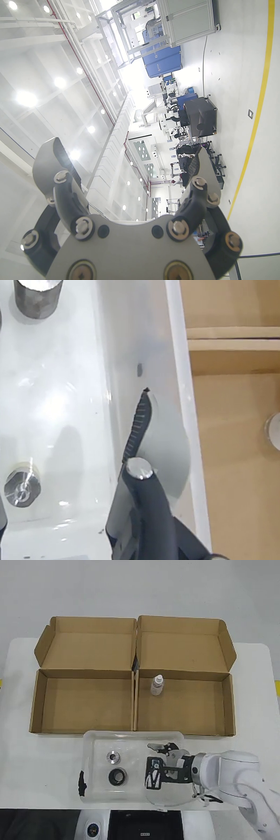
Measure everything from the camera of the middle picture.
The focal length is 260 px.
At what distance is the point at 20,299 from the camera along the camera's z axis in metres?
0.18

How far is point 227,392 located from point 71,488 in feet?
0.58

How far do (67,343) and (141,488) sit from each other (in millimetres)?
173

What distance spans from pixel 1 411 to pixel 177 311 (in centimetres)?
15.2

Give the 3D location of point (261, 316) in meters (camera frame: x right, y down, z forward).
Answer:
(0.124, -0.108, 0.300)

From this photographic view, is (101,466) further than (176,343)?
Yes

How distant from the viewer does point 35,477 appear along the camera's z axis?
0.21 meters

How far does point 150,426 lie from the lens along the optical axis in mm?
107

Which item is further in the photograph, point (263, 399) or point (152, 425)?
point (263, 399)

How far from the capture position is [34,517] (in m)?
0.21

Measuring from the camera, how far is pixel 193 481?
15.2 cm

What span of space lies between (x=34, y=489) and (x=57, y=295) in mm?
158

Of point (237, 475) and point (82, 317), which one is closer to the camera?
point (82, 317)

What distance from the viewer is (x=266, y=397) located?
29.7cm

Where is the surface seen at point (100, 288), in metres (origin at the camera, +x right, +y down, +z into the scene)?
(-0.036, -0.121, 0.233)

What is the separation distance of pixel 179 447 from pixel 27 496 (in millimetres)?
149

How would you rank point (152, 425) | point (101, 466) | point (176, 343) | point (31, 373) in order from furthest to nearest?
1. point (101, 466)
2. point (31, 373)
3. point (176, 343)
4. point (152, 425)

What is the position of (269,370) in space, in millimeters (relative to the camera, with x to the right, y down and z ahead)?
(124, -49, 286)

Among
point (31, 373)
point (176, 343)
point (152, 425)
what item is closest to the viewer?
point (152, 425)

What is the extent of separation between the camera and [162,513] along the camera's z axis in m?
0.08

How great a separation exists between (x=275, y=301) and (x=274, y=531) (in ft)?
0.78

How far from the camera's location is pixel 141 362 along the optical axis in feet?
0.61

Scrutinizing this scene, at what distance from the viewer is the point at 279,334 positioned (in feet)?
0.72
